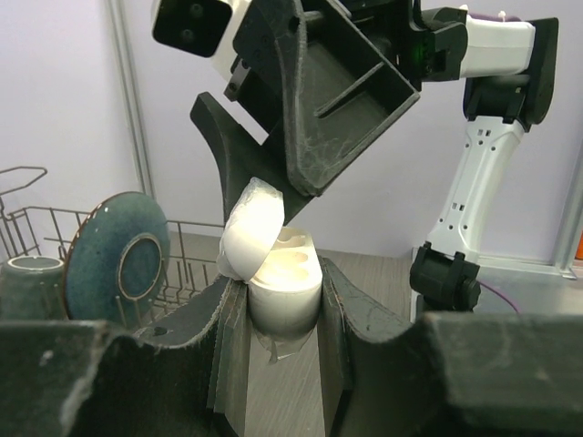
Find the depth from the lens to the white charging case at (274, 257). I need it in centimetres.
The depth is 12.3 cm.

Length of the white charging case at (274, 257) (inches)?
2.1 in end to end.

